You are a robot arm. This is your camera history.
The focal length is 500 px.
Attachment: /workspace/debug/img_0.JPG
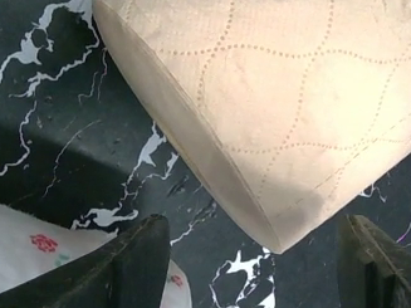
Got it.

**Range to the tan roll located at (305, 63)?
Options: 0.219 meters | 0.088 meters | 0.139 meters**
0.139 meters

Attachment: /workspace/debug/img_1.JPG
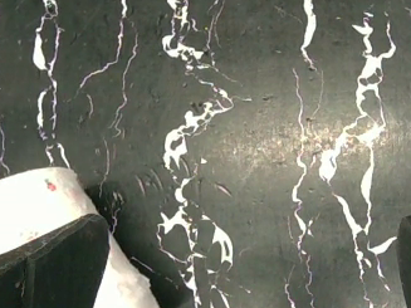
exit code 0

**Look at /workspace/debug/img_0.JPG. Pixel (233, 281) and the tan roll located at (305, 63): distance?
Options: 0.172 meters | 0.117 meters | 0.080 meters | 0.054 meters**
0.172 meters

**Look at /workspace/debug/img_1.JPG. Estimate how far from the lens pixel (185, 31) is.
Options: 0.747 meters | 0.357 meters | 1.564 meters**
0.357 meters

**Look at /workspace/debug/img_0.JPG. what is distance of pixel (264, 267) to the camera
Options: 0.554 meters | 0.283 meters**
0.283 meters

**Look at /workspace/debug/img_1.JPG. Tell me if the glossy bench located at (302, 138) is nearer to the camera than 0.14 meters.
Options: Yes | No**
No

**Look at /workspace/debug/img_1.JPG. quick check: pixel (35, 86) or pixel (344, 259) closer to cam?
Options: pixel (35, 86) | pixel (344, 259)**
pixel (344, 259)

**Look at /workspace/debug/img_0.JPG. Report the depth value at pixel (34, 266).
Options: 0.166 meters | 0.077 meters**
0.166 meters

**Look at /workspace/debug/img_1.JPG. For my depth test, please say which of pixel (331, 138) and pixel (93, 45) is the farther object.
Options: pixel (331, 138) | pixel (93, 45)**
pixel (93, 45)

